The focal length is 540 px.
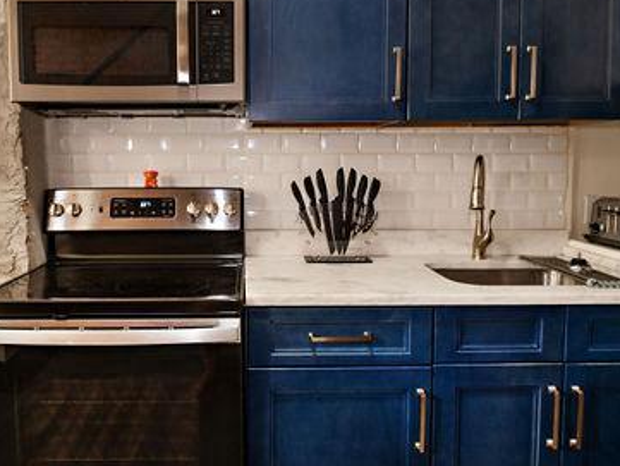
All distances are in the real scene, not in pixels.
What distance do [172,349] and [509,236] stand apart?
1479 mm

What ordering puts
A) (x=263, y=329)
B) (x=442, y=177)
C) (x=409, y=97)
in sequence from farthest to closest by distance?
(x=442, y=177), (x=409, y=97), (x=263, y=329)

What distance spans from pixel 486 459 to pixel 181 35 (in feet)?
5.34

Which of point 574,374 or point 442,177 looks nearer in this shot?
point 574,374

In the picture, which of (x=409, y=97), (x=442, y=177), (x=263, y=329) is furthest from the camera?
(x=442, y=177)

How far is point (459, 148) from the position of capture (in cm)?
228

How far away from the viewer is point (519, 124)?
226 centimetres

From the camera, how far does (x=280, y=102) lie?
187 centimetres

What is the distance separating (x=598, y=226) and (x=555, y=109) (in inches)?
19.6

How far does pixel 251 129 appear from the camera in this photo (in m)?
2.14

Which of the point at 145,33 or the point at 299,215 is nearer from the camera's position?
the point at 145,33

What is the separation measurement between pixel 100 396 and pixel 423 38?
1.56 meters

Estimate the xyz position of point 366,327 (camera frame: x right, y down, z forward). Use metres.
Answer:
(0.16, 0.28, 1.66)

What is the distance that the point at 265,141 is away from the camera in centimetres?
216

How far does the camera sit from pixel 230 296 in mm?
1572

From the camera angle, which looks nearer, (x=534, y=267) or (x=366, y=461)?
(x=366, y=461)

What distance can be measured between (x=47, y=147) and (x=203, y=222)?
2.35 ft

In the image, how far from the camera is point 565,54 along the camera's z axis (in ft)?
6.52

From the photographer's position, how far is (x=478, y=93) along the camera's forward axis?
196cm

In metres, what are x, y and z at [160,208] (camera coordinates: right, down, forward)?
(-0.58, -0.09, 2.02)

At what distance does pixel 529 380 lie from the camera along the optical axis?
5.72ft

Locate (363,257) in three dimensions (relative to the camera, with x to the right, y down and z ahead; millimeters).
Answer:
(199, 90, 2179)

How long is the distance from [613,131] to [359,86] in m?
1.10
